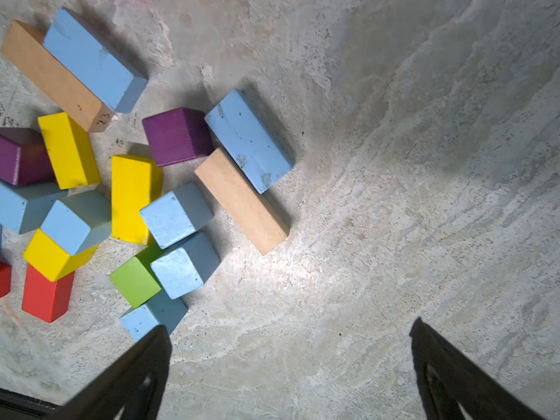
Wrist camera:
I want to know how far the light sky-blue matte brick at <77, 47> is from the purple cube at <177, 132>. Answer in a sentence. The distance separating the light sky-blue matte brick at <77, 47> and the purple cube at <177, 132> is roughly 8.9 cm.
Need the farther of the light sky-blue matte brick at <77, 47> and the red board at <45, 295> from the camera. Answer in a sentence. Between the light sky-blue matte brick at <77, 47> and the red board at <45, 295>, the more distant from the lens is the red board.
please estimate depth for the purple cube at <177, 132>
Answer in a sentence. The image puts the purple cube at <177, 132> at a depth of 15.1 cm.
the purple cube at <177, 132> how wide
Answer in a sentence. The estimated width of the purple cube at <177, 132> is 3.8 cm.
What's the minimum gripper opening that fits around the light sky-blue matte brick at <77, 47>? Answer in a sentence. The span of the light sky-blue matte brick at <77, 47> from edge to edge is 3.1 cm.
